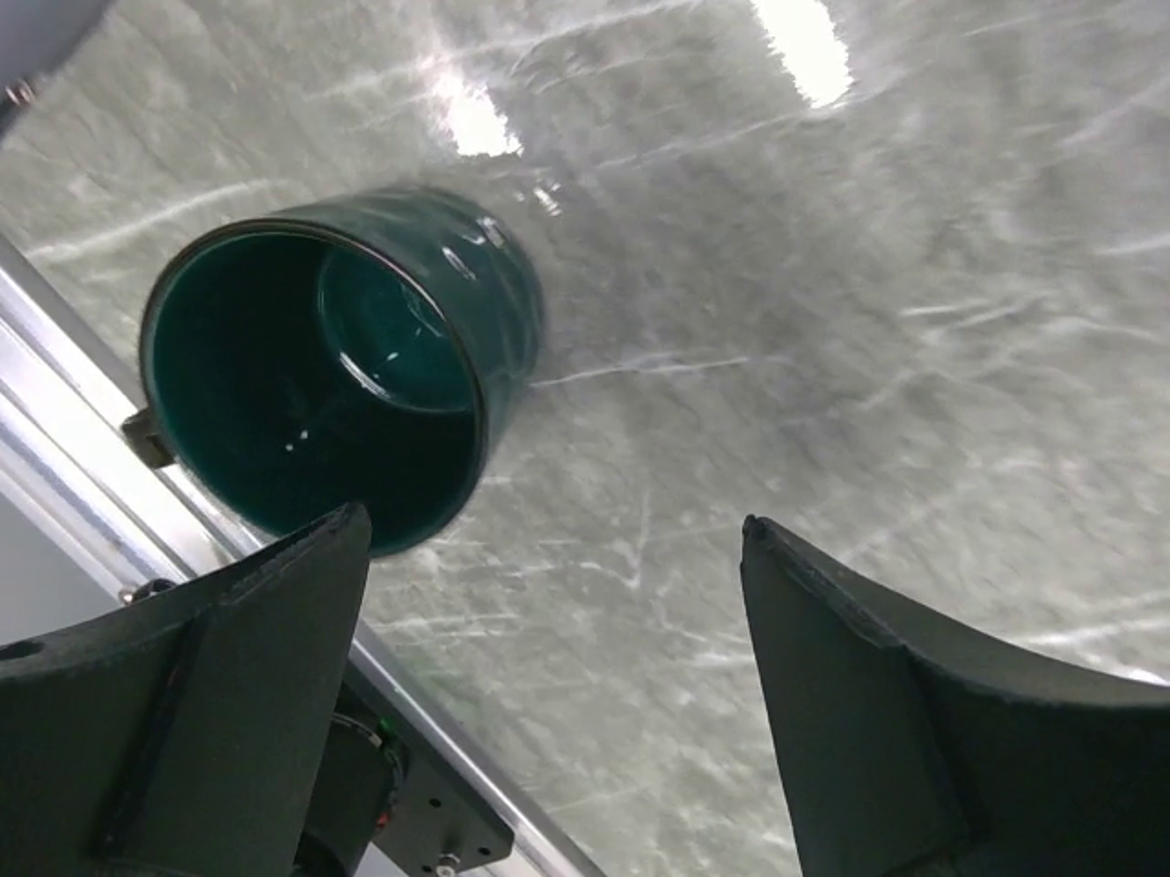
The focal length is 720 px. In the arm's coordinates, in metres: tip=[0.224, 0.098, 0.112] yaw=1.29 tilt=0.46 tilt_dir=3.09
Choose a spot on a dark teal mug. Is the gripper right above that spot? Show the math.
Dark teal mug: pixel (339, 348)
Spot straight below the gripper: (604, 364)
Offset right in the picture: about -0.093 m
Offset up in the picture: about 0.003 m
Picture right, in the arm's axes = (cos(yaw), sin(yaw)) = (cos(1.29), sin(1.29)) = (0.277, 0.961)
Picture up, in the arm's axes = (-sin(yaw), cos(yaw)) = (-0.961, 0.277)
Move = offset right * picture right + offset up * picture up = -0.093 * (0.277, 0.961) + 0.003 * (-0.961, 0.277) = (-0.029, -0.089) m
New position = tip + move = (0.224, 0.098) + (-0.029, -0.089) = (0.195, 0.009) m
Length of the move = sqrt((-0.029)^2 + (-0.089)^2) = 0.094 m
Lined up (within 0.02 m)? 0.094 >= 0.02, so no
